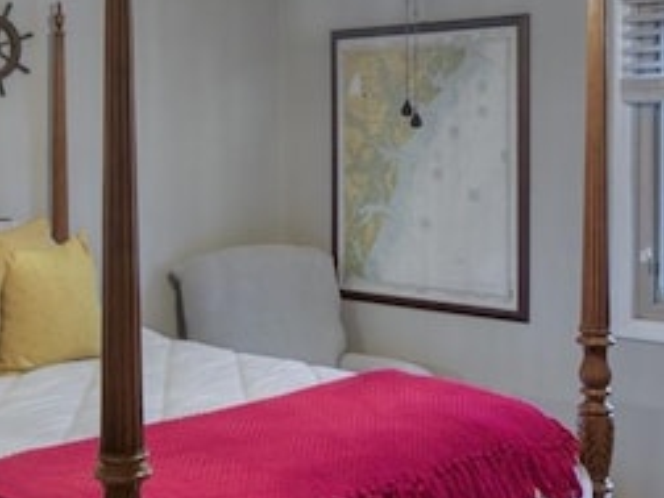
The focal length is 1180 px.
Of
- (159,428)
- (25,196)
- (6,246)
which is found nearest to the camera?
(159,428)

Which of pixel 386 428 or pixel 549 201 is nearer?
pixel 386 428

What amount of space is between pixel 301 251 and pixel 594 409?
223cm

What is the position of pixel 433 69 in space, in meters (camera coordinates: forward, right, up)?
(4.79, 0.39, 0.70)

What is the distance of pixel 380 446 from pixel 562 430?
58 cm

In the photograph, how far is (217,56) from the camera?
16.5 ft

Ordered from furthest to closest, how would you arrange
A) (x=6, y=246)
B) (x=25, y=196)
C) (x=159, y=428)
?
(x=25, y=196), (x=6, y=246), (x=159, y=428)

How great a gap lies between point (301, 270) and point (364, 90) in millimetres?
792

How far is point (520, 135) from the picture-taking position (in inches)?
179

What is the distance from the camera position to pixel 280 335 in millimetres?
4773

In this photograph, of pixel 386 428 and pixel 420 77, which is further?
pixel 420 77

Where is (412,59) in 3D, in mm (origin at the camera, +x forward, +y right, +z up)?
(4858, 313, 756)

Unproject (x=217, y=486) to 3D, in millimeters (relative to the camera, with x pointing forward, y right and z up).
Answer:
(2209, -217, -450)

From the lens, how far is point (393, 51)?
4.90 metres

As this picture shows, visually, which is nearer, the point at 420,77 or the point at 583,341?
the point at 583,341

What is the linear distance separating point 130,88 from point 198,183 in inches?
127

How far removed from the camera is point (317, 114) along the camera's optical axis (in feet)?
17.1

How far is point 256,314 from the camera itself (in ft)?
15.5

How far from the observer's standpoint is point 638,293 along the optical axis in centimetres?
427

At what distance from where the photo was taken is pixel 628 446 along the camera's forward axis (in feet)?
14.2

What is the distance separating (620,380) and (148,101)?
2.11 meters

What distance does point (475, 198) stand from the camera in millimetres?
4686

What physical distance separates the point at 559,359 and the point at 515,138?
0.84 m
